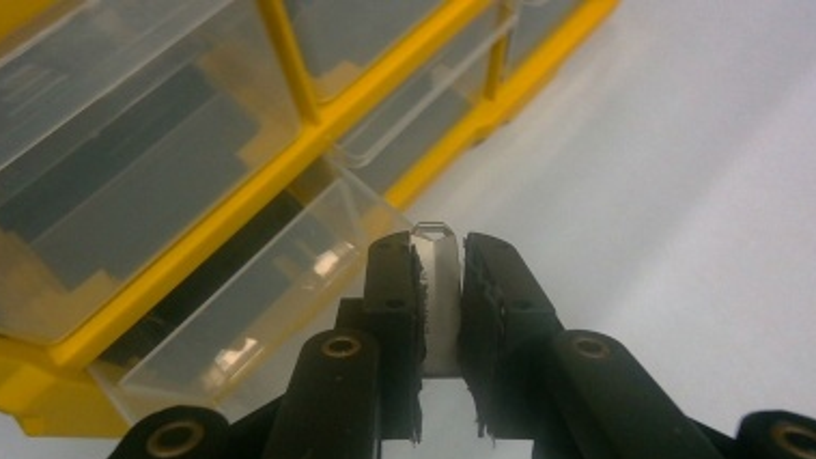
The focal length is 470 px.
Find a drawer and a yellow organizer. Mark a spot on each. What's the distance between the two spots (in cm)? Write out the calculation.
Drawer: pixel (104, 134), depth ≈ 12.2 cm
Yellow organizer: pixel (24, 376), depth ≈ 13.6 cm
Gap across the image ≈ 7.4 cm
Depth gap = 13.6 - 12.2 = 1.4 cm
Distance = √(gap across the image² + depth gap²) = √(7.4² + 1.4²) = 7.5 cm
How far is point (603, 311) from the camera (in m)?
0.26
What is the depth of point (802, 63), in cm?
30.7
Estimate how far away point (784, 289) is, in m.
0.26
